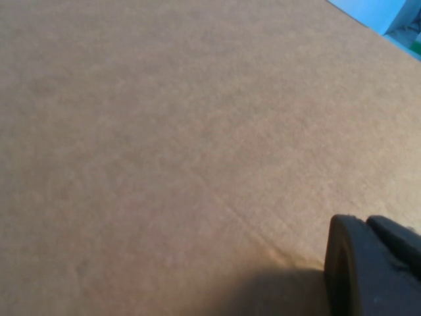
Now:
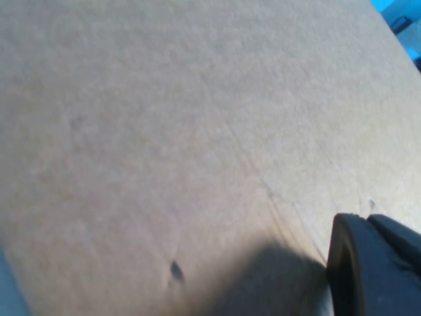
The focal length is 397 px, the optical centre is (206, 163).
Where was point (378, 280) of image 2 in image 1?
on the gripper
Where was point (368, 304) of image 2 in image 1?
on the gripper
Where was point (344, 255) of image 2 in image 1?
on the gripper
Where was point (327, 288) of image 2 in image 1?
on the gripper
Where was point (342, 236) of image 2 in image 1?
on the gripper
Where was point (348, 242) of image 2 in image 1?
on the gripper
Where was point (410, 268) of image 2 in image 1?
on the gripper
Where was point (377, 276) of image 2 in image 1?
on the gripper
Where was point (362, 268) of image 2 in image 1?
on the gripper
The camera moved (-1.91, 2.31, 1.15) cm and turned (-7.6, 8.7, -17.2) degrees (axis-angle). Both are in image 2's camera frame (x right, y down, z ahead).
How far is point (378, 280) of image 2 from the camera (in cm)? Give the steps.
In image 1: it moves with the camera, so can't triangulate
Depth by eye: about 8.0 cm
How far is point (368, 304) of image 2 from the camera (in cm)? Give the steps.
In image 1: it moves with the camera, so can't triangulate
Depth by eye: about 7.0 cm
